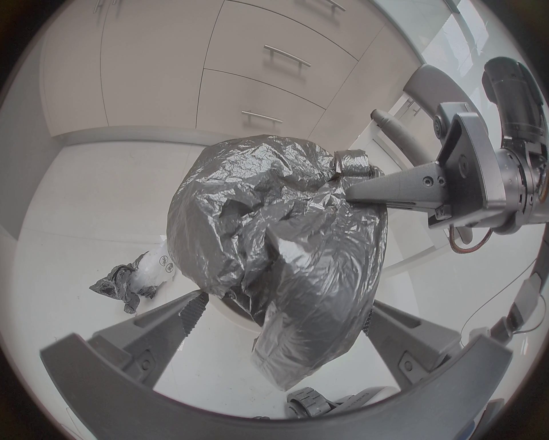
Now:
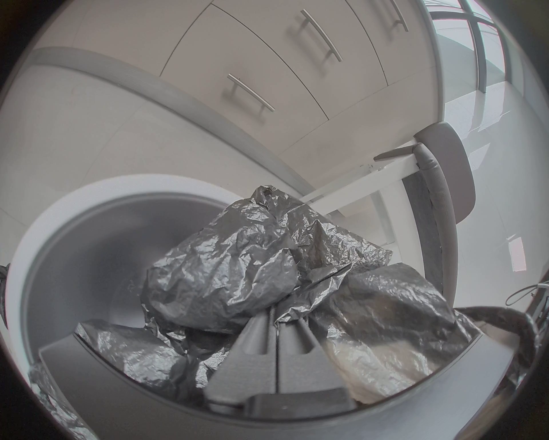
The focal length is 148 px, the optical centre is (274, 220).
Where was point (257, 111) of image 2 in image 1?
[271, 126]
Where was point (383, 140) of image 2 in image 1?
[381, 104]
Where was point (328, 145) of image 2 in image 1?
[336, 128]
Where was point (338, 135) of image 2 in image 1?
[339, 117]
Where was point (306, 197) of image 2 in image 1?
hidden
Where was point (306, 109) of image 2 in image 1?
[305, 110]
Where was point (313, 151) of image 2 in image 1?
[325, 137]
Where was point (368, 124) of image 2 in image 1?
[359, 98]
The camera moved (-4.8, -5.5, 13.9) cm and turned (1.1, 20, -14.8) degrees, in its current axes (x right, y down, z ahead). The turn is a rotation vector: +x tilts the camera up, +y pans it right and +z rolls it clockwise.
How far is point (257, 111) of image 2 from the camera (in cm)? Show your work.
Same point in image 1: (271, 126)
Lens distortion: too large to triangulate
Depth ≈ 36.6 cm
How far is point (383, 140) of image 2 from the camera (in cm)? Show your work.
Same point in image 1: (381, 104)
Lens distortion: too large to triangulate
Depth ≈ 46.1 cm
